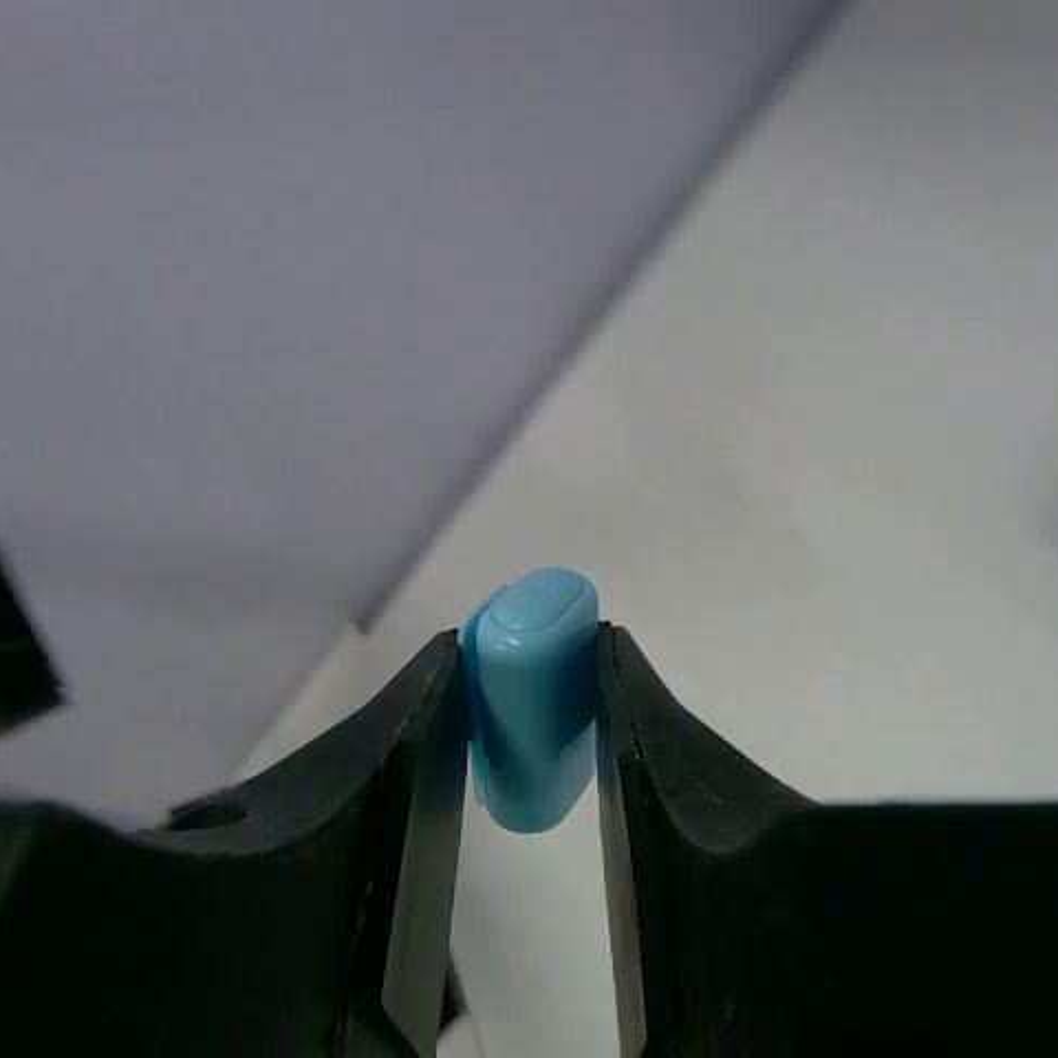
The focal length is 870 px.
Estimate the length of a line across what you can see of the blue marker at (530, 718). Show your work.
Physical size ~ 4.3 cm
Edge pixels: (530, 574), (530, 832)
Size in pixels = 832 - 574 = 258 px
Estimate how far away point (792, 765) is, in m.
0.379
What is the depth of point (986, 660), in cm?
33.9
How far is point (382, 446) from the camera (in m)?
0.726
